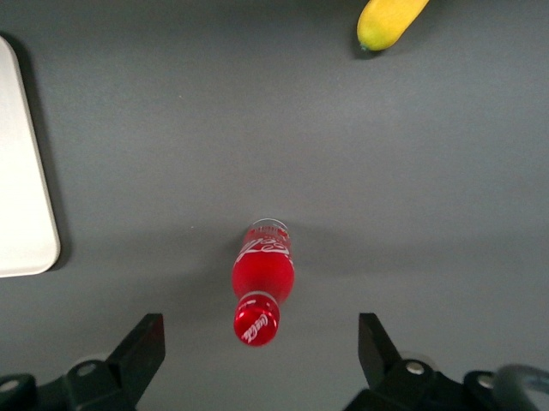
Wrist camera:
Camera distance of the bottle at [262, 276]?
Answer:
Approx. 23.0 cm
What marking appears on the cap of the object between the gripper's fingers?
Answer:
The cap bears white, script-style lettering.
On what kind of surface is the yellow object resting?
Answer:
The yellow object is resting on a plain grey surface.
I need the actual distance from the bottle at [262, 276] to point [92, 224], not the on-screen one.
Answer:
Approx. 23.2 cm
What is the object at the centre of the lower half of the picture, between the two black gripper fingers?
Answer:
A red Coca-Cola bottle
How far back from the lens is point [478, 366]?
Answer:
Approx. 38.8 cm
